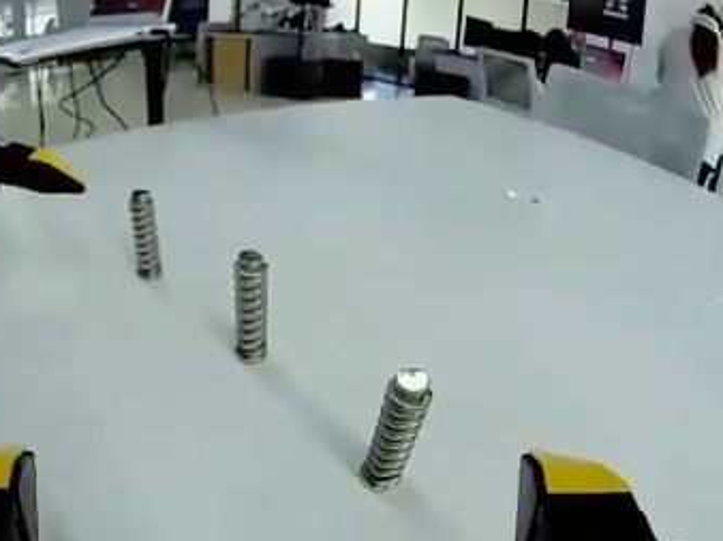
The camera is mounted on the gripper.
Input: Guess how far the spot at (45, 180) is from the lens.
A: 23 centimeters
B: 12 centimeters
C: 6 centimeters
Output: A: 23 centimeters
Input: How far is the spot at (58, 249) away from the spot at (45, 180)?
A: 8 centimeters
B: 5 centimeters
C: 13 centimeters
Output: A: 8 centimeters
Input: Kindly provide the distance between the spot at (471, 488) and the spot at (5, 172).
A: 31 centimeters
B: 46 centimeters
C: 21 centimeters
D: 15 centimeters
Output: A: 31 centimeters
